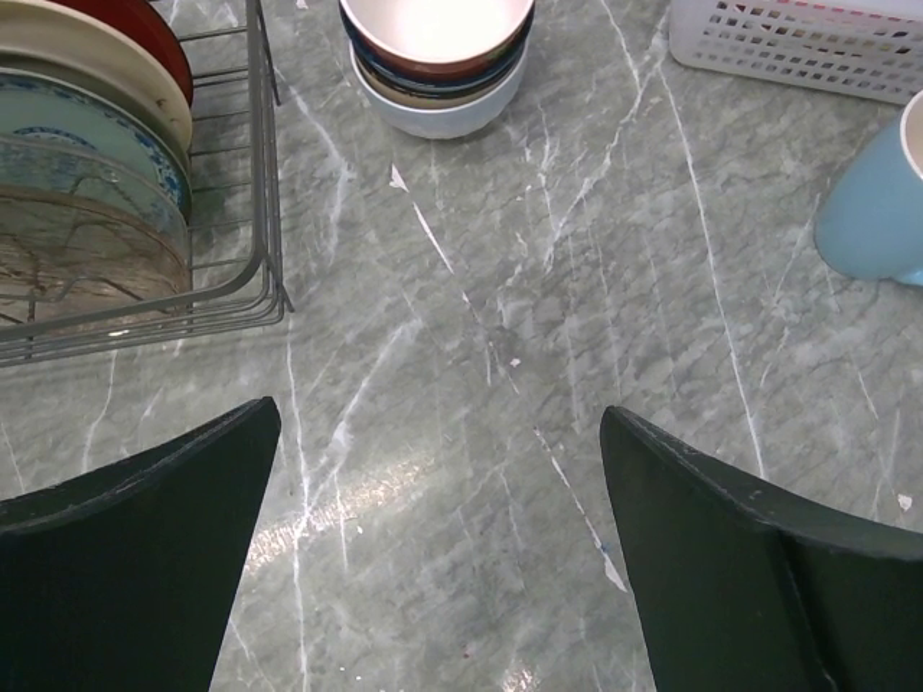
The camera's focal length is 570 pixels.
To slip past the white plastic bin near <844, 46> without contact, should the gripper travel along the left or right part of the frame? Answer in JSON. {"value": "left"}
If the white plastic bin near <844, 46> were dragged vertically to the bottom of the photo, would the bottom-left quarter contain it? Answer in JSON. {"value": "no"}
